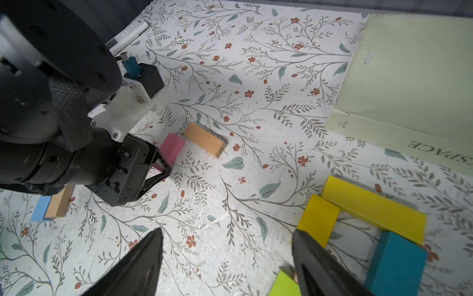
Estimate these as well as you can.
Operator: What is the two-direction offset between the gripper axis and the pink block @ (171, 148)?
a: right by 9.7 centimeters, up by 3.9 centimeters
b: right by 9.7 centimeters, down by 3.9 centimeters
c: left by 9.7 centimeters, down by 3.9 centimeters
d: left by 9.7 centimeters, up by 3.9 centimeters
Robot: c
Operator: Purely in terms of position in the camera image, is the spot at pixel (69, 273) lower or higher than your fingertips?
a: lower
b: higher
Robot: a
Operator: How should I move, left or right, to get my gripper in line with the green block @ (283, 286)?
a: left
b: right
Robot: b
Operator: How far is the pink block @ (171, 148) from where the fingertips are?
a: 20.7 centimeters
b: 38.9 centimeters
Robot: a
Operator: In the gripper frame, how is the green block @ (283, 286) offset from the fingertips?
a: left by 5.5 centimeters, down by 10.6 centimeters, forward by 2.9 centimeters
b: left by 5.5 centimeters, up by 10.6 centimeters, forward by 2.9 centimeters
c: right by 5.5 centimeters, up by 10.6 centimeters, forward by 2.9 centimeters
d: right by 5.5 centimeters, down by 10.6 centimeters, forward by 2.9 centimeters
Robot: d
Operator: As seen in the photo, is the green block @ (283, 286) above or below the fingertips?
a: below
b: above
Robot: a
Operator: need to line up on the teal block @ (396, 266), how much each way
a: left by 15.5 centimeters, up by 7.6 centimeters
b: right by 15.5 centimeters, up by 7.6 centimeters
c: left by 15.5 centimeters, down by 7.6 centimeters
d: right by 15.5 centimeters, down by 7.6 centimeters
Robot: d
